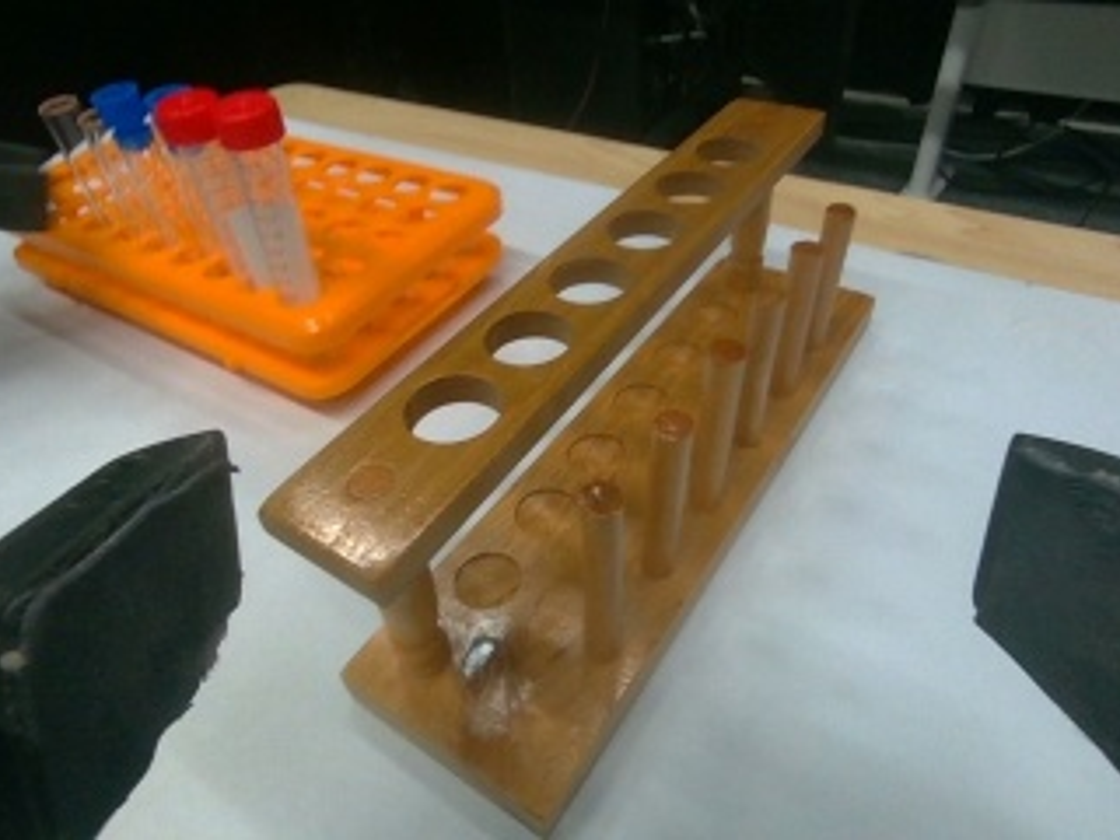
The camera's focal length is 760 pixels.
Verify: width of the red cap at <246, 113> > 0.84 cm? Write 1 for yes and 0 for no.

1

